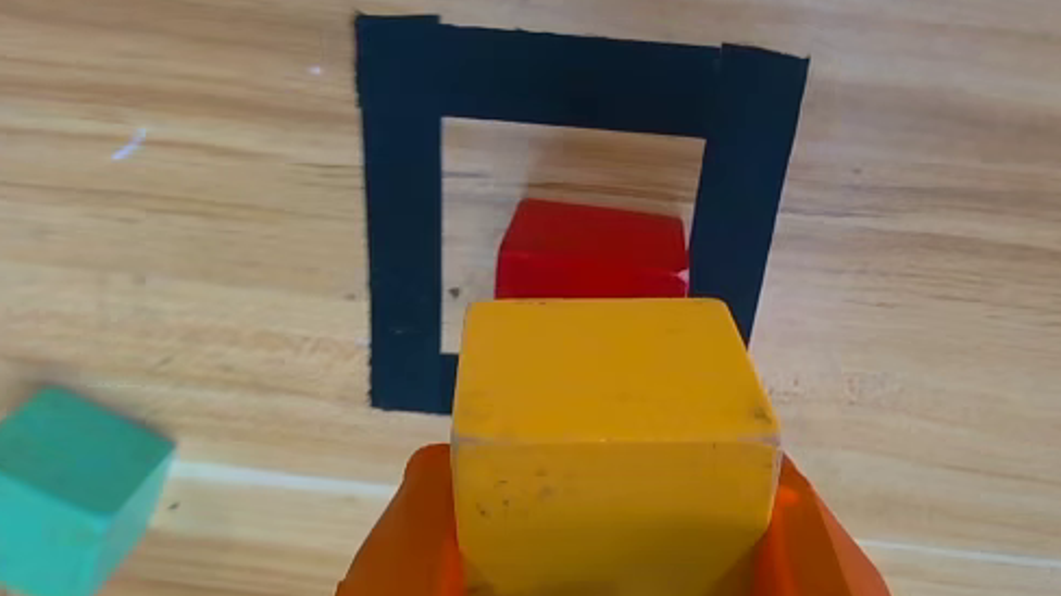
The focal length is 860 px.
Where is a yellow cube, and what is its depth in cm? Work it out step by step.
Location: (612, 455)
Edges: (453, 477), (779, 472)
Size in pixels = sqrt((779 - 453)**2 + (477 - 472)**2) = 326 px
Real size ~ 4.3 cm
Depth = focal length * real size / size in pixels = 860 * 4.3 / 326 = 11.3 cm
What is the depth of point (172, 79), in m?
0.202
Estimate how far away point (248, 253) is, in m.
0.223
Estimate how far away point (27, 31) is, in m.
0.199
